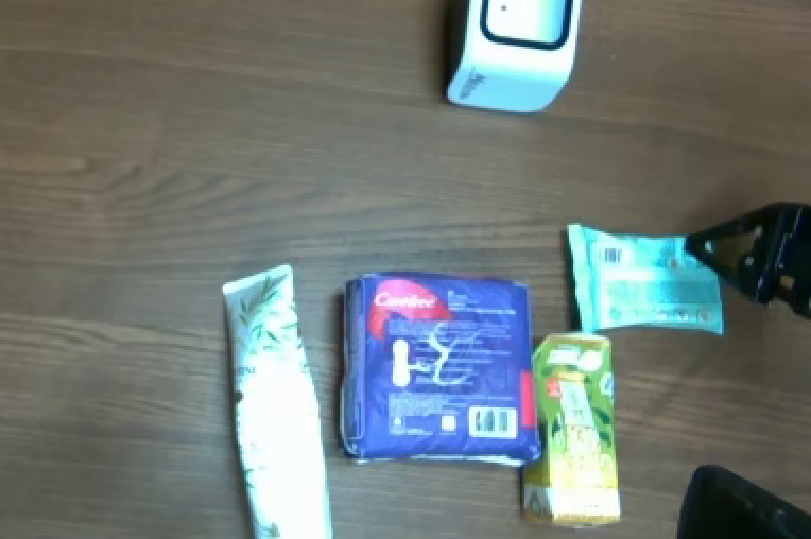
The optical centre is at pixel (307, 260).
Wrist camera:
The camera defines the axes x right, y down, z forward. What's the position of the tube relative to it in centimetres?
Answer: (-2.3, 7.9, 44.8)
Determine the vector, in centimetres, from the camera's origin to the tissue pack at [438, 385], with components along x right, y down, z forward.
Answer: (8.6, 8.2, 45.7)
What is the position of the pale green tissue packet expressed in the camera frame? Axes: x right, y down, z forward. Answer in centimetres.
Answer: (27.4, 1.8, 55.6)
